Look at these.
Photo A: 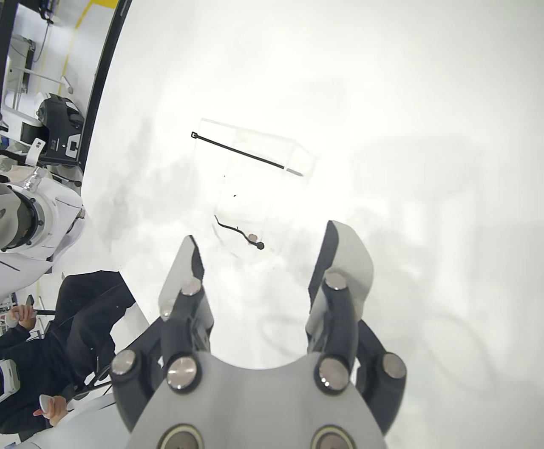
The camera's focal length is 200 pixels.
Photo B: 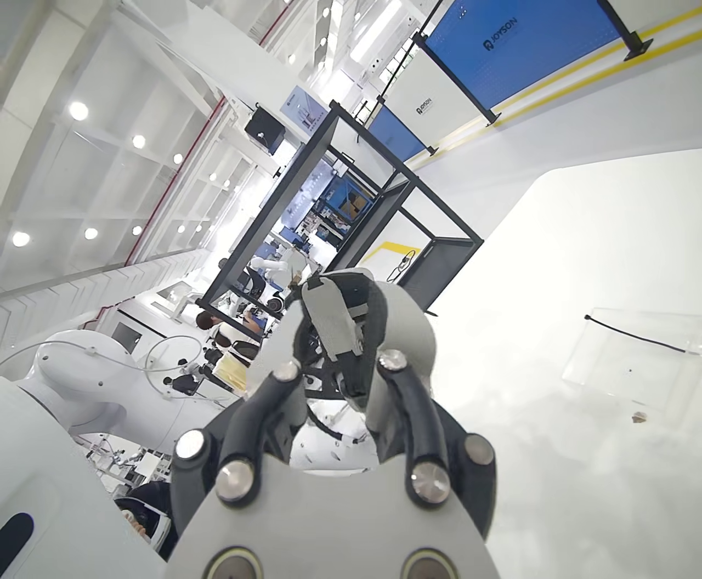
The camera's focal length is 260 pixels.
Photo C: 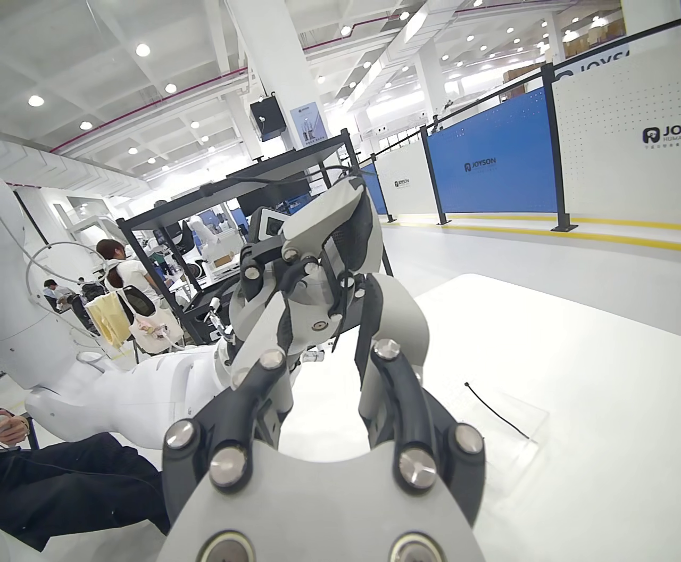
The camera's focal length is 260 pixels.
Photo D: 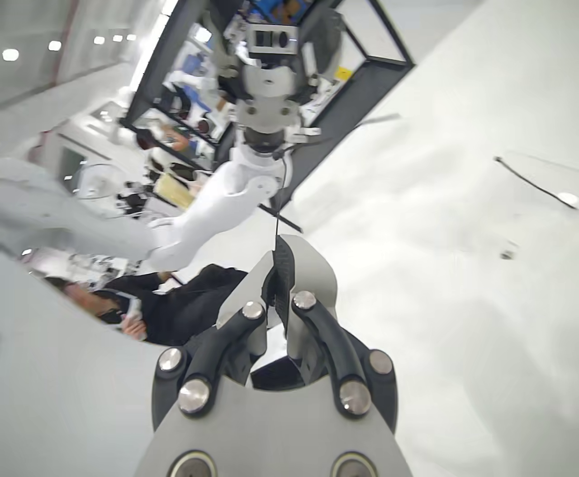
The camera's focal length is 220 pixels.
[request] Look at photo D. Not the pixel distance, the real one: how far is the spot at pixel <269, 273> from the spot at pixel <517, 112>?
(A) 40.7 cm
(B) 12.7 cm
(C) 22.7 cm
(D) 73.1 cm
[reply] A
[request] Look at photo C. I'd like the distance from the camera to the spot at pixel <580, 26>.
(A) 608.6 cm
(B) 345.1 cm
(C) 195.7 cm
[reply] B
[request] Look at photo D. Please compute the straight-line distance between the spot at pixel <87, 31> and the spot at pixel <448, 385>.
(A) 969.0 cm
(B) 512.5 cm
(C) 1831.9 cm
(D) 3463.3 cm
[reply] B
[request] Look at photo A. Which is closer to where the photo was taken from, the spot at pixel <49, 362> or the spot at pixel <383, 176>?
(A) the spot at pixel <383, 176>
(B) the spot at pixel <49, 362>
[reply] A
